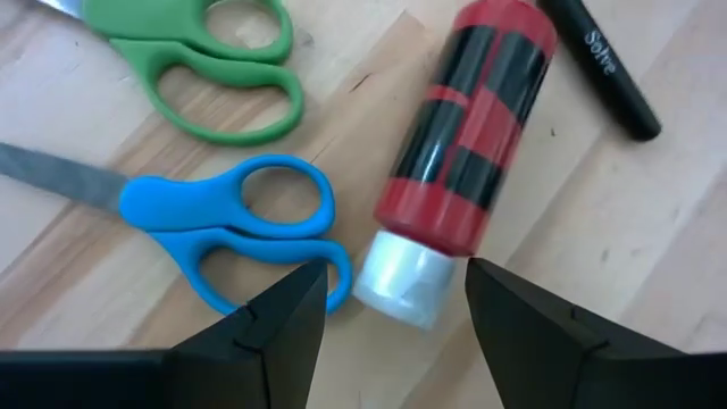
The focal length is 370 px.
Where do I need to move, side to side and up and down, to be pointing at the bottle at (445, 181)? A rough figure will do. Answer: Approximately 0 inches right and 1 inch up.
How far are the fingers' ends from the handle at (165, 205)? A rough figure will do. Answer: I'd put it at 3 inches.
